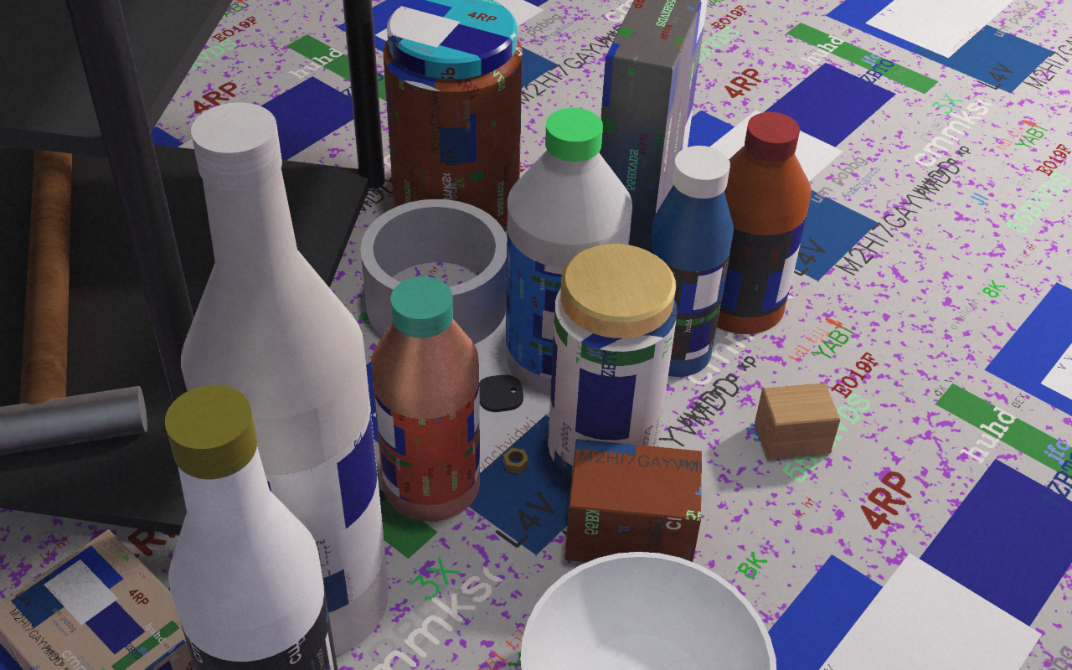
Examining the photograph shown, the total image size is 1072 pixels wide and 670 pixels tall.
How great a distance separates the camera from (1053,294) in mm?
848

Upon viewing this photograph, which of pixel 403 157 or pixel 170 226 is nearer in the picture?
pixel 170 226

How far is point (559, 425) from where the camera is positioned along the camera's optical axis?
70.3cm

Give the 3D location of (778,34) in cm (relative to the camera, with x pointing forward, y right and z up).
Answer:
(106.1, 20.1, 24.9)

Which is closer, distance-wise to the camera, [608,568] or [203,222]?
[608,568]

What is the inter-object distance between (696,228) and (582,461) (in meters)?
0.144

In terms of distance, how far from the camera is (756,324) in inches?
31.86

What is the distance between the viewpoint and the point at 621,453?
2.235 ft

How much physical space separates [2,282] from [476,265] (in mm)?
303

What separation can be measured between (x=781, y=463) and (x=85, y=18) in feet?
1.500

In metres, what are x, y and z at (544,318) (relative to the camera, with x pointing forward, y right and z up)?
(0.729, 0.005, 0.009)

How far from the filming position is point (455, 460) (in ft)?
2.215

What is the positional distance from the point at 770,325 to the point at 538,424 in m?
0.170

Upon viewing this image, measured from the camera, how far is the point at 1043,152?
95.7 centimetres

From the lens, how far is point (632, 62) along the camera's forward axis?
2.345 feet

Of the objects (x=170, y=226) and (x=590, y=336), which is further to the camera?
(x=590, y=336)

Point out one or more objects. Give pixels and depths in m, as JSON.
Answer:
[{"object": "bottle", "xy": [240, 548], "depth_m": 0.483}, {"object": "hammer", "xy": [48, 336], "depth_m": 0.751}]

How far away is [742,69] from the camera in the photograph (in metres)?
1.025
